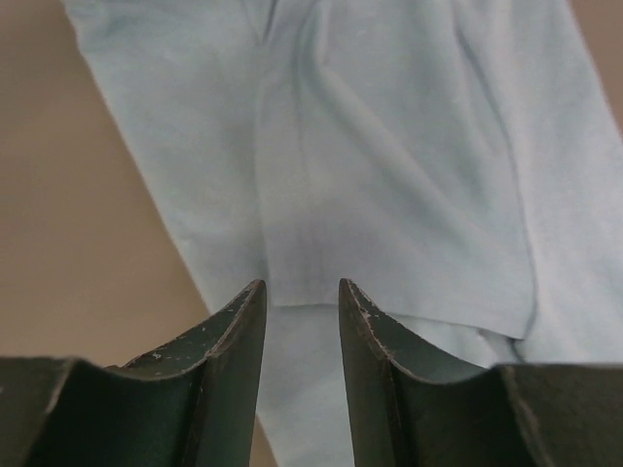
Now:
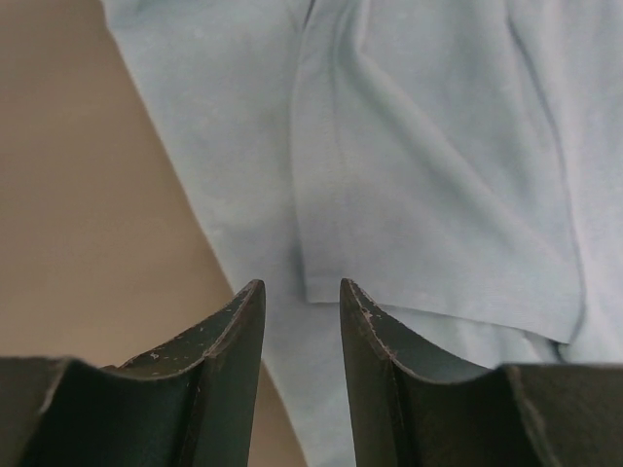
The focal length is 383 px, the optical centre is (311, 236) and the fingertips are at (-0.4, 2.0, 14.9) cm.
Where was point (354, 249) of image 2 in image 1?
[319, 255]
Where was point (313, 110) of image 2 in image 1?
[277, 121]
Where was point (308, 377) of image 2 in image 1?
[275, 379]
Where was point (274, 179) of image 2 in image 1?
[239, 191]
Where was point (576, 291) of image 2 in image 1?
[529, 289]
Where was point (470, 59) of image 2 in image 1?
[425, 73]
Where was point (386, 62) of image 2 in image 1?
[347, 74]
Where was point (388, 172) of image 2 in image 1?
[350, 181]
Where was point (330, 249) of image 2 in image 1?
[296, 256]
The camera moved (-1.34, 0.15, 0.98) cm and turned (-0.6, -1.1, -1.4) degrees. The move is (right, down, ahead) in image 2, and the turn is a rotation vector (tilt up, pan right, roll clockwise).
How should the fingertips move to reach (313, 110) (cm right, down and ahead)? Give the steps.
Same point in image 1: (277, 121)
Lens distortion: small
With the camera's turn undone = (277, 121) rotated by (0.6, 1.1, 1.4) degrees = (287, 116)
Parallax in x = 287 - 313 = -26 px
Pixels from centre = 287 - 311 = -24 px
Depth = (focal length · move right - pixels from centre · move ahead) / parallax = (383 · (-1.34) - (-24) · 0.98) / (-26) = (-513.22 - (-23.52)) / (-26) = -489.7 / (-26) = 18.8 cm
Right of the camera = (x - centre x) · depth / focal length = (313 - 311) · 18.8 / 383 = 0.1 cm
Down from the camera = (y - centre y) · depth / focal length = (110 - 236) · 18.8 / 383 = -6.2 cm
Offset = (right, down, depth) - fingertips = (0.1, -6.2, 18.8) - (-0.4, 2.0, 14.9) = (0.5, -8.2, 3.9) cm
Would closing now pinch that exact spot? no
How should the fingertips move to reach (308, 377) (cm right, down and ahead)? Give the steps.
Same point in image 1: (275, 379)
Lens distortion: small
With the camera's turn undone = (275, 379) rotated by (0.6, 1.1, 1.4) degrees = (279, 373)
Parallax in x = 279 - 308 = -29 px
Pixels from centre = 279 - 311 = -32 px
Depth = (focal length · move right - pixels from centre · move ahead) / parallax = (383 · (-1.34) - (-32) · 0.98) / (-29) = (-513.22 - (-31.36)) / (-29) = -481.86 / (-29) = 16.6 cm
Right of the camera = (x - centre x) · depth / focal length = (308 - 311) · 16.6 / 383 = -0.1 cm
Down from the camera = (y - centre y) · depth / focal length = (377 - 236) · 16.6 / 383 = 6.1 cm
Offset = (right, down, depth) - fingertips = (-0.1, 6.1, 16.6) - (-0.4, 2.0, 14.9) = (0.3, 4.1, 1.7) cm
Would closing now pinch that exact spot? no
